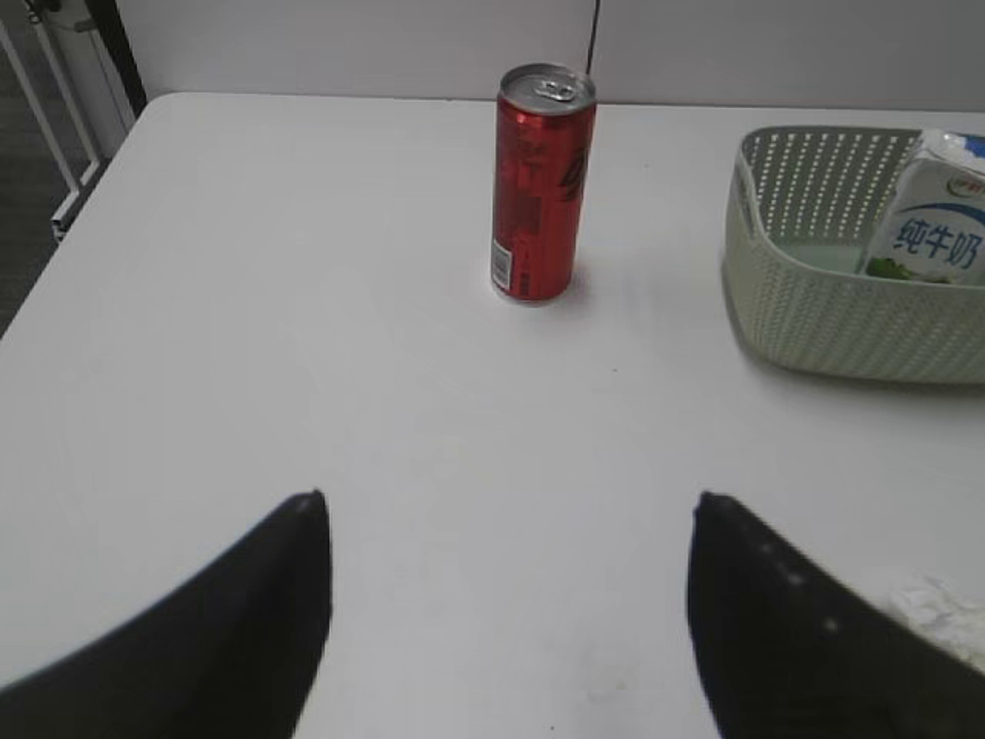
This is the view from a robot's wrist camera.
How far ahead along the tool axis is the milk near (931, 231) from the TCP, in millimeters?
Around 360 millimeters
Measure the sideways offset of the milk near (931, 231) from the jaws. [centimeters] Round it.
Right: 26 centimeters
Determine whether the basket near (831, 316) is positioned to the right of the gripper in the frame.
Yes
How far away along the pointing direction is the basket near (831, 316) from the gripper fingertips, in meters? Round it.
Around 0.30 meters
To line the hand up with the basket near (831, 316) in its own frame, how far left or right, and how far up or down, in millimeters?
Right: 182 millimeters, down: 58 millimeters
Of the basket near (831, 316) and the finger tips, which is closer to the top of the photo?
The basket near (831, 316)
